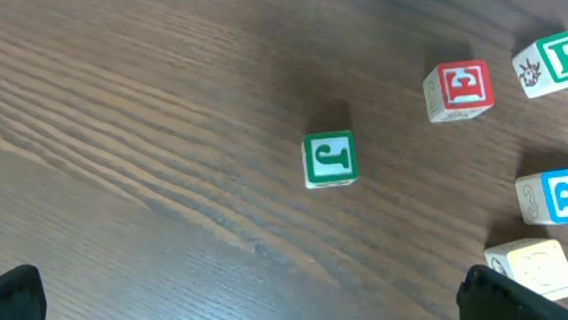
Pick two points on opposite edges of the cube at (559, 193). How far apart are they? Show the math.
Actual size ≈ 3.0 cm
Endpoints: (557, 171), (563, 224)
Size in pixels = √((563 - 557)² + (224 - 171)²) = 53 px
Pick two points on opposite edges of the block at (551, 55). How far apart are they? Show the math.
Actual size ≈ 3.3 cm
Endpoints: (543, 39), (567, 87)
Size in pixels = √((567 - 543)² + (87 - 39)²) = 54 px
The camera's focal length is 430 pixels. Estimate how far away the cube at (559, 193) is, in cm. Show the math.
Depth = focal length · actual size / size in pixels = 430 · 3.0 / 53 = 24.3 cm
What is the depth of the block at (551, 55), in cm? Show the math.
Depth = focal length · actual size / size in pixels = 430 · 3.3 / 54 = 26.3 cm
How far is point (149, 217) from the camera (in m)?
0.293
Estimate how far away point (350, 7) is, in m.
0.312
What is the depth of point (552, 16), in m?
0.297
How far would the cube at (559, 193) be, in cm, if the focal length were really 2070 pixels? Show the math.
Depth = focal length · actual size / size in pixels = 2070 · 3.0 / 53 = 117.2 cm
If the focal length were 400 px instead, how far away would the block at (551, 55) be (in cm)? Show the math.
Depth = focal length · actual size / size in pixels = 400 · 3.3 / 54 = 24.4 cm
